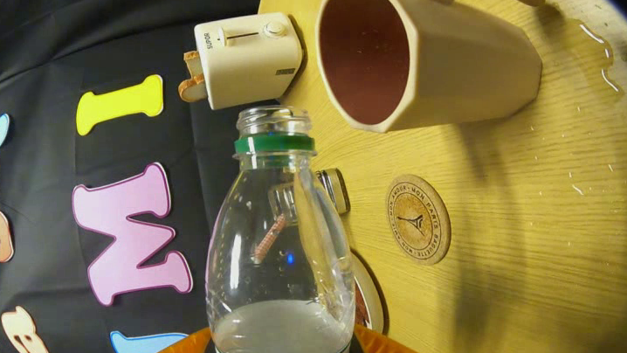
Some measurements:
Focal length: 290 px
* **sensor-to-round cork coaster at (418, 218) distance:** 278 millimeters.
* **3D distance between the round cork coaster at (418, 218) and the spot at (400, 114):** 203 millimeters.
* **the spot at (316, 335) z distance from camera:** 87 millimeters.
